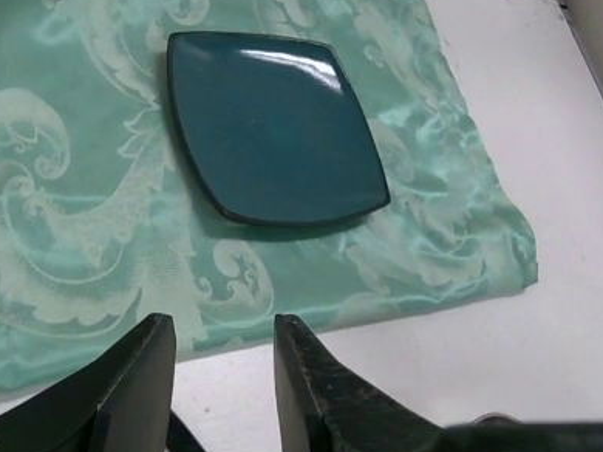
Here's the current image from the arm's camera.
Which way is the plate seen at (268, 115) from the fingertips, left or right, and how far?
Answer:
Maybe 2.7 centimeters to the right.
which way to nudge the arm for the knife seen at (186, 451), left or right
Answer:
My answer: left.
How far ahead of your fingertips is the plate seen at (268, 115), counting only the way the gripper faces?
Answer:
32.7 centimeters more.
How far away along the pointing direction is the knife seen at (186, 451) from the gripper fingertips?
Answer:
6.6 centimeters or so.
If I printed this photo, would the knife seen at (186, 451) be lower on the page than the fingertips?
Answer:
Yes.
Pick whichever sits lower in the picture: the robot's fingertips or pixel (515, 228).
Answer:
The robot's fingertips are lower in the picture.
